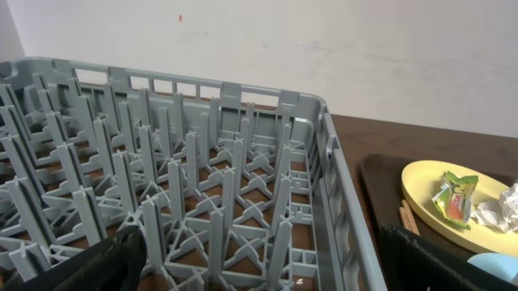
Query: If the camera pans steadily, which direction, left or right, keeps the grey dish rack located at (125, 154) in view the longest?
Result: left
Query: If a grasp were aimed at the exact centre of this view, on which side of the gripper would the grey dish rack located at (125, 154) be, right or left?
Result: left
